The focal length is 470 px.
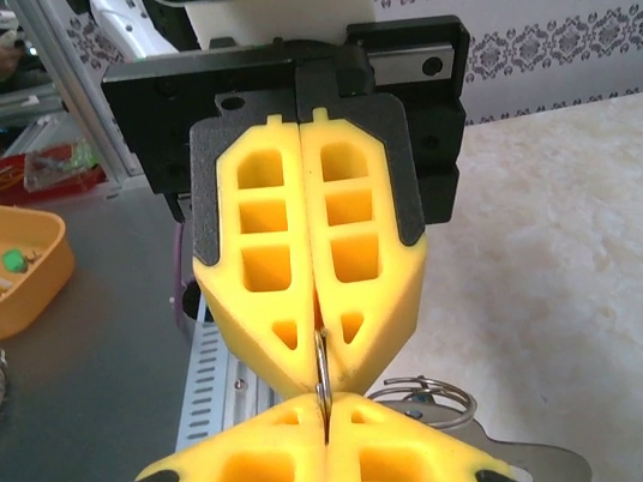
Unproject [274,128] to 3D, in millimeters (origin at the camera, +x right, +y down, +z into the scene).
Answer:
(-11, -27, 113)

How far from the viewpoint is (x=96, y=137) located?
716mm

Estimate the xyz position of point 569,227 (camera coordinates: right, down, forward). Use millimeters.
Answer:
(268, -15, 506)

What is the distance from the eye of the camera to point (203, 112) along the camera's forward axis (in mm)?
131

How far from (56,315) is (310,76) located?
1.747 ft

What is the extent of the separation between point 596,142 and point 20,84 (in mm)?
1272

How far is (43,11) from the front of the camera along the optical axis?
23.80 inches

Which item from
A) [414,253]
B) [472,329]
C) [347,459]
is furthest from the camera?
[472,329]

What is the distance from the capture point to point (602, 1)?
2.180 ft

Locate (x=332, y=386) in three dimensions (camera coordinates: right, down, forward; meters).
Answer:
(0.002, 0.028, 0.090)

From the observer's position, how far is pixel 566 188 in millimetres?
553

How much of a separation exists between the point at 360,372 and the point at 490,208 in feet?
1.645

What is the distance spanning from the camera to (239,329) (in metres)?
0.097

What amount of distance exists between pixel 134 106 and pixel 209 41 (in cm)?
3.1

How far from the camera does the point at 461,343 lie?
0.423 metres

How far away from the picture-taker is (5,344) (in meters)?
0.519

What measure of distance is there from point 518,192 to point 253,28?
0.500 meters

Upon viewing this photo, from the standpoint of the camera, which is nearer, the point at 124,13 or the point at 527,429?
the point at 527,429

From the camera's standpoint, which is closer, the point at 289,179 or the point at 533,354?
the point at 289,179

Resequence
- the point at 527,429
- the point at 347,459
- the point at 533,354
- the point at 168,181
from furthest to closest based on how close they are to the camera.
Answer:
the point at 533,354 > the point at 527,429 > the point at 168,181 > the point at 347,459

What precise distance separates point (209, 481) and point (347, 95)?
0.299ft

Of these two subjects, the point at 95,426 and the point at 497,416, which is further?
the point at 95,426

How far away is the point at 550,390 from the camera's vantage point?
375 mm
